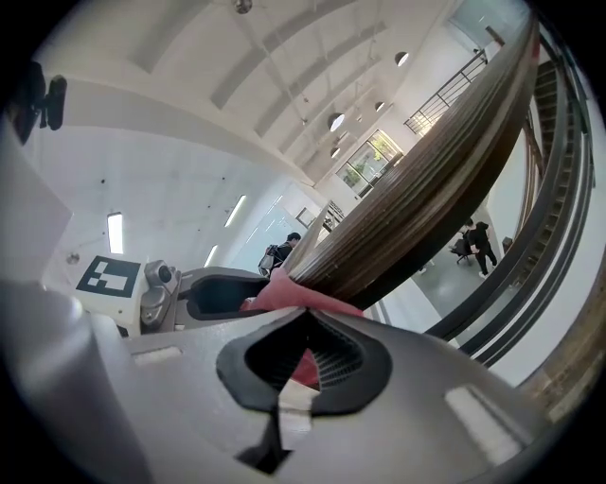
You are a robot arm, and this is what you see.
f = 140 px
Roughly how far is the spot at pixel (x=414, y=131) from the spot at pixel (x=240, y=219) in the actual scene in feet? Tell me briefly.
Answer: That's roughly 26.0 feet.
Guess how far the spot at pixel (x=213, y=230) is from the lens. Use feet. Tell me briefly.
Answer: I'd say 13.3 feet.
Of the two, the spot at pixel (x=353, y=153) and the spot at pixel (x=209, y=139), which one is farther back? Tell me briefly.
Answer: That's the spot at pixel (x=353, y=153).
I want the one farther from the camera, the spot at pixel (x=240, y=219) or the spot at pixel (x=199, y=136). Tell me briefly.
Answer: The farther one is the spot at pixel (x=240, y=219).
